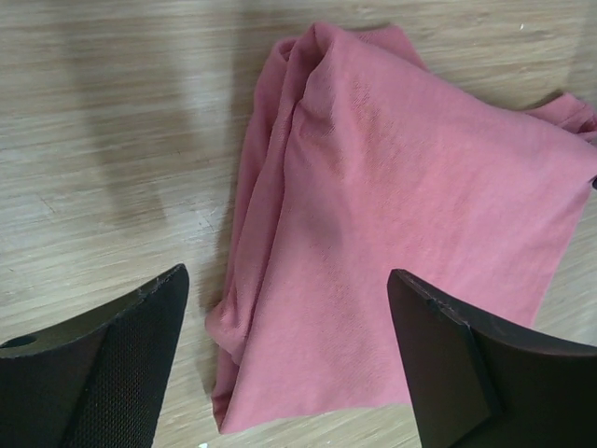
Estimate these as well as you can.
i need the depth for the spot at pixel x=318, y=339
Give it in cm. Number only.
19.8
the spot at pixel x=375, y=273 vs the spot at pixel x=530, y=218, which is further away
spot at pixel x=530, y=218
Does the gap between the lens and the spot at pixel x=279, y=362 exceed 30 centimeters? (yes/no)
No
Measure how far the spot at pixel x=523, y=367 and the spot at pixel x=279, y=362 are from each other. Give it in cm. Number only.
14.9
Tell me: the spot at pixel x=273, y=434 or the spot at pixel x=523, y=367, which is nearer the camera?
spot at pixel x=523, y=367
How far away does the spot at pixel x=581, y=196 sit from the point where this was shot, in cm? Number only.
25.7
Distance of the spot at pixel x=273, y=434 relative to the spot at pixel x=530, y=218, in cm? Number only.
24.2
